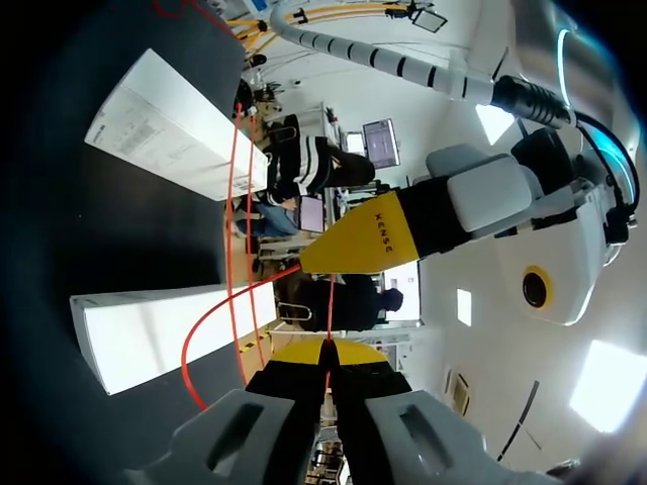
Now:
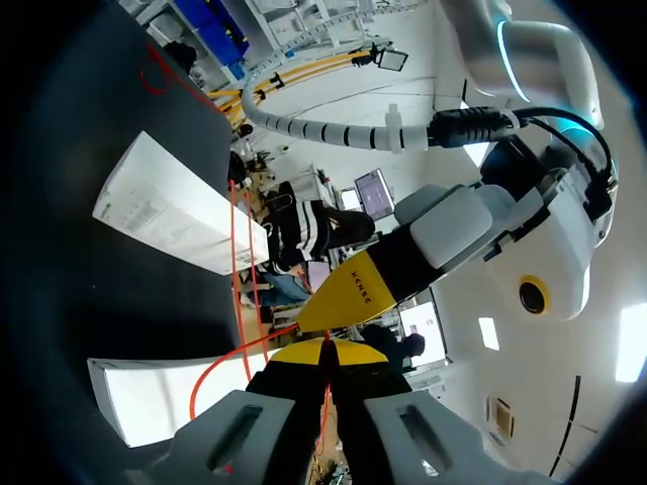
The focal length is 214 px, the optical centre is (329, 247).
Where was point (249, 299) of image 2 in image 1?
[237, 228]
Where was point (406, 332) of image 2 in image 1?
[387, 285]
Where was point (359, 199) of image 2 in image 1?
[364, 144]
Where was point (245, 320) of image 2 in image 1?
[233, 250]
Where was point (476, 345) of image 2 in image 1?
[450, 314]
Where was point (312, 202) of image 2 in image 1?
[317, 138]
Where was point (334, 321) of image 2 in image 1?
[343, 266]
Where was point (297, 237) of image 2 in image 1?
[296, 171]
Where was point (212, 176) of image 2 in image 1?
[219, 99]
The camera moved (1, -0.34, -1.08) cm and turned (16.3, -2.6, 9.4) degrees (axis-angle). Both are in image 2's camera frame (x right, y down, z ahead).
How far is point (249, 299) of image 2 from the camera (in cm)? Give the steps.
Match in image 1: (237, 228)
Lens distortion: small
Corrected for the turn = (237, 228) rotated by (-16.3, 2.6, -9.4) degrees = (249, 304)
Disparity in y = 304 - 299 = 5 px, too small to triangulate
Depth ≈ 153.2 cm
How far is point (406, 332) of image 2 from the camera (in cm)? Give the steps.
Match in image 1: (387, 285)
Lens distortion: too large to triangulate
Depth ≈ 188.4 cm
